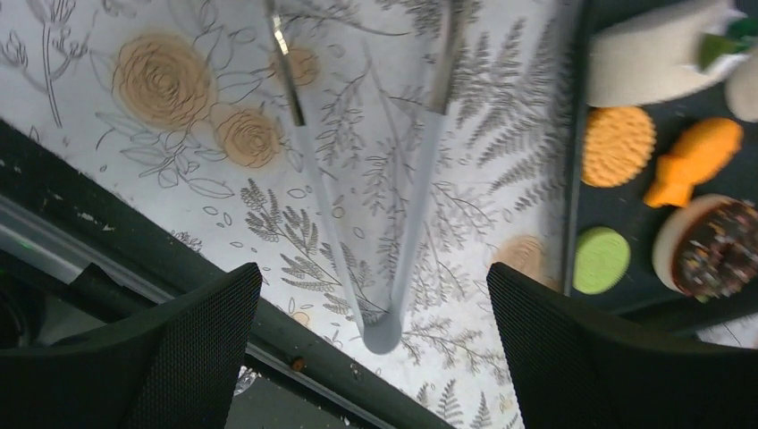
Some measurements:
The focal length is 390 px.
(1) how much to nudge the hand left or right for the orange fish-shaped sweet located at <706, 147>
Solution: Right by 7.6 inches
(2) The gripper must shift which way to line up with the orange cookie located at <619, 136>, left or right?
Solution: Right
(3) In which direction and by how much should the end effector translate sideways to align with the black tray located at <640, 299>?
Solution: Right by 7.5 inches
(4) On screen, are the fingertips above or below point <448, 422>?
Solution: Above
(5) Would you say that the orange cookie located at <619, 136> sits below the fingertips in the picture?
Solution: No
